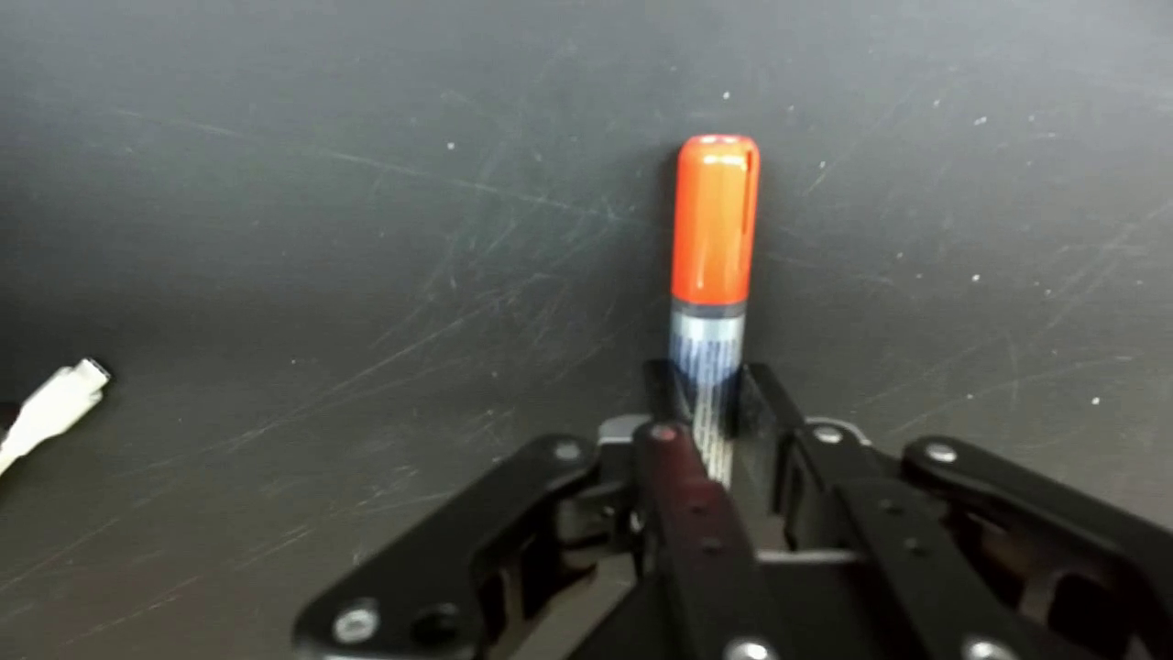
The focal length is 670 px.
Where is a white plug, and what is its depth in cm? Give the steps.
Pixel: (56, 408)
Edges: (30, 395), (62, 432)
Apparent size = √((62 − 30)² + (432 − 395)²) = 49 px
Actual size ≈ 1.2 cm
Depth = focal length × actual size ÷ apparent size = 670 × 1.2 ÷ 49 = 16.4 cm
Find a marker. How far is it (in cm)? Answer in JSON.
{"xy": [707, 316], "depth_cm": 16.0}
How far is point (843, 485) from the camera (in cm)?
10.4
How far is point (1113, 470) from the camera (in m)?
0.199
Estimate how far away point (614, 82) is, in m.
0.155
